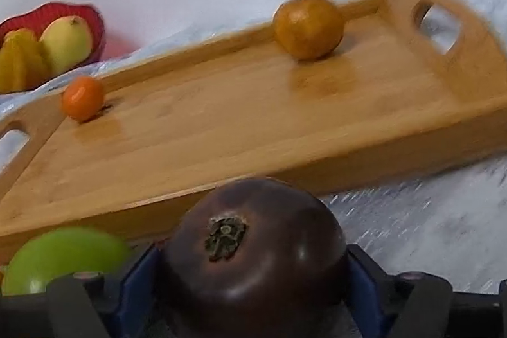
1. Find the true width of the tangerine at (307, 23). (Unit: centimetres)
4.9 cm or so.
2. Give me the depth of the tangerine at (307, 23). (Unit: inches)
That's 12.9 in.
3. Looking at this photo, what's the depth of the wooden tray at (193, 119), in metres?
Its depth is about 0.321 m.
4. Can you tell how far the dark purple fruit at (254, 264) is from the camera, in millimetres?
The dark purple fruit at (254, 264) sits about 113 mm away.
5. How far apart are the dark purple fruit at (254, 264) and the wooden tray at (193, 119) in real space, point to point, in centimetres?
They're about 21.7 cm apart.
